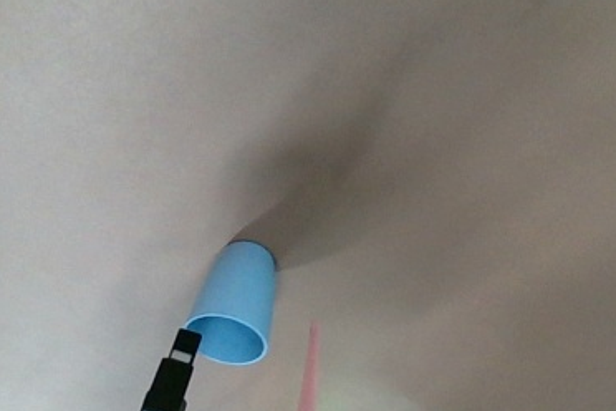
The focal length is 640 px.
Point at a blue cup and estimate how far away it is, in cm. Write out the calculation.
Position in the image: (234, 342)
Opposite edges: (224, 361), (237, 243)
Apparent span = √((237 − 224)² + (361 − 243)²) = 119 px
Actual span ≈ 11.4 cm
Depth = focal length × actual span ÷ apparent span = 640 × 11.4 ÷ 119 = 61.3 cm
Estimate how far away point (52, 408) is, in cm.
96.5
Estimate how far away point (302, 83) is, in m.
0.49
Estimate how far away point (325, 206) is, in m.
0.58
